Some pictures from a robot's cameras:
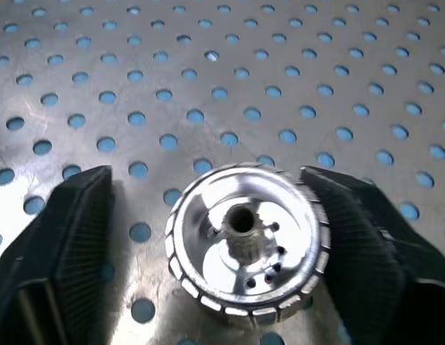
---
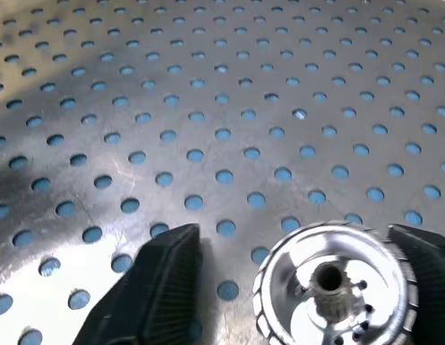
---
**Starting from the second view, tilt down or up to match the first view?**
Down.

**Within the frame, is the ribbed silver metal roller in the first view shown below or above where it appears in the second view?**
Above.

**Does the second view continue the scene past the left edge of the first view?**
Yes.

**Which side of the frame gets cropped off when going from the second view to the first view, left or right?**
Left.

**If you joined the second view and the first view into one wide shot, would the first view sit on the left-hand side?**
No.

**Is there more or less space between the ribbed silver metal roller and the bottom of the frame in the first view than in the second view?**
More.

